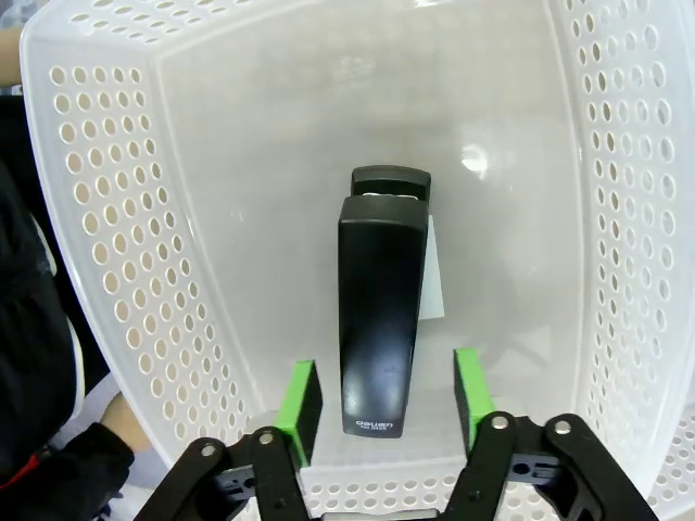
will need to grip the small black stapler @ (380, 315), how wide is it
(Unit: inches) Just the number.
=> 1
